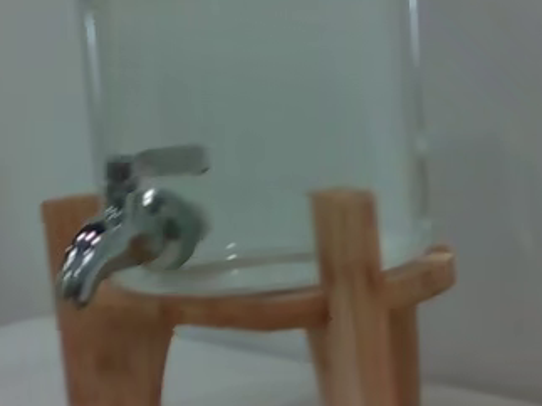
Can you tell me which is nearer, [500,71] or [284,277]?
[284,277]

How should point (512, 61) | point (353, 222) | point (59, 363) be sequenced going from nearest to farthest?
point (353, 222), point (512, 61), point (59, 363)

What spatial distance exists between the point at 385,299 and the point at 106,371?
0.17 meters

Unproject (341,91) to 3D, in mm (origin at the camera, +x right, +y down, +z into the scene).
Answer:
(29, -47, 423)

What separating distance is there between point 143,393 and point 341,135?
0.568 ft

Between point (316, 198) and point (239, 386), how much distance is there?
308 mm

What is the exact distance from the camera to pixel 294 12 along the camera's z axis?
41.6 cm

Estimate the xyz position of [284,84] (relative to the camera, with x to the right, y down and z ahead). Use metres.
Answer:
(0.006, -0.049, 0.417)

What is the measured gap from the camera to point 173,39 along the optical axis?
0.42 metres

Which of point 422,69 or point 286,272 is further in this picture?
point 422,69

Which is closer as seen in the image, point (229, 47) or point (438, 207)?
point (229, 47)

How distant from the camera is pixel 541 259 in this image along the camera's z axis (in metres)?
0.57

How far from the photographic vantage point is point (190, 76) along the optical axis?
417 millimetres

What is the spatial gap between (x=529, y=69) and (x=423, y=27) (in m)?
0.07

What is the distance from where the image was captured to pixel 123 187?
40.8cm

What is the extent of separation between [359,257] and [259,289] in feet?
0.17

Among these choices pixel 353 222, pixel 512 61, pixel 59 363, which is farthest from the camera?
pixel 59 363

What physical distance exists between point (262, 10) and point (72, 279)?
13.2cm

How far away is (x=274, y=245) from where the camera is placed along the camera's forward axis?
423 mm

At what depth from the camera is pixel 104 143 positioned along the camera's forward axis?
17.27 inches

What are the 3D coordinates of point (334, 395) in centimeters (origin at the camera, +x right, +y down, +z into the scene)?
(2.6, 7.9, 41.7)

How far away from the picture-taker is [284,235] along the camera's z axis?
42.2cm

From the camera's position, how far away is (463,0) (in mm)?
582
